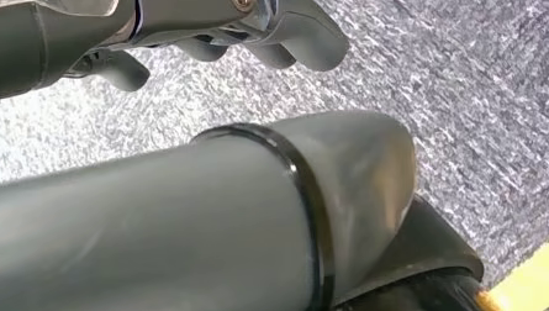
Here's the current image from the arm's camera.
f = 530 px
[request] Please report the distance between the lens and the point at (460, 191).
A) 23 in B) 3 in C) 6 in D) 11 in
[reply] A
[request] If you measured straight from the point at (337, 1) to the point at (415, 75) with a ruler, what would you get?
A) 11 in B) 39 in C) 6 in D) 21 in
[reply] C
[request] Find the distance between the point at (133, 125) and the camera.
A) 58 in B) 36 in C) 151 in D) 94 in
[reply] B
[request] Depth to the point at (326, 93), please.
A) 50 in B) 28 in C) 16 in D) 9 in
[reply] B
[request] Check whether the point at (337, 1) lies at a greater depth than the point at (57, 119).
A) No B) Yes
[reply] A
